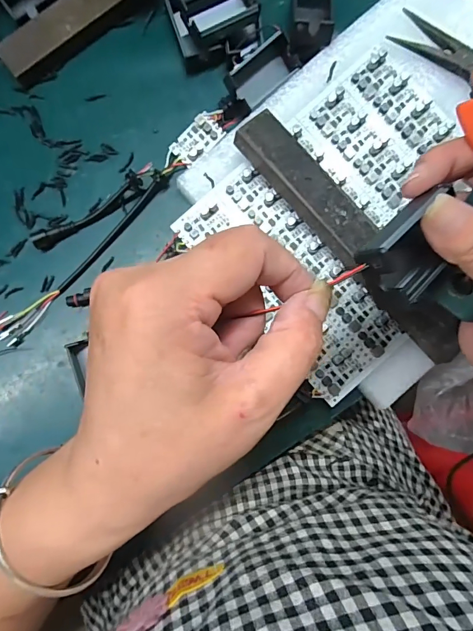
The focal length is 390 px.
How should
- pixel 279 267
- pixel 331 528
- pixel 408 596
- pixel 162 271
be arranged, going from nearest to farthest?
pixel 162 271
pixel 279 267
pixel 408 596
pixel 331 528

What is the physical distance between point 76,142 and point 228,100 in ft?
0.398

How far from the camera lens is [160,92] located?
0.318 metres

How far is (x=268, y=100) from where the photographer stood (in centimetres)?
30.3

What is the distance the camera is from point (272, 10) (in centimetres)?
33.0

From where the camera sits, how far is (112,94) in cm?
31.6

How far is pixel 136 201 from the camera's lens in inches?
12.00

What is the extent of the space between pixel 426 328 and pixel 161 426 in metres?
0.206

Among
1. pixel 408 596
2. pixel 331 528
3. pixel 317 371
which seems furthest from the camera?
pixel 317 371

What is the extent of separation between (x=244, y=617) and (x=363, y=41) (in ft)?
1.226

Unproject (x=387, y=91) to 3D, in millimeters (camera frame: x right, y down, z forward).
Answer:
(108, -160, 302)

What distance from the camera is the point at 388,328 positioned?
287 millimetres

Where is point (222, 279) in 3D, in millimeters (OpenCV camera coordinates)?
(-5, -11, 125)

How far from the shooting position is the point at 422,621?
15.6cm

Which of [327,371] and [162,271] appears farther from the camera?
[327,371]

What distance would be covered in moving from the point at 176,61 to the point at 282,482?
1.112ft

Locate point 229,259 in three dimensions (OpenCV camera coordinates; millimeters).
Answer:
(-2, -17, 126)

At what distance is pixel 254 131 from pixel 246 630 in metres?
0.282

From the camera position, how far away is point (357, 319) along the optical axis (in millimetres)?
287

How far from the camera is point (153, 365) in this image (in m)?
0.115

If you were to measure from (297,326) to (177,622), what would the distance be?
6.37 inches

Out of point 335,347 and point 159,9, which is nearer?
point 335,347

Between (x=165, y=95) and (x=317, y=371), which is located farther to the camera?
(x=165, y=95)
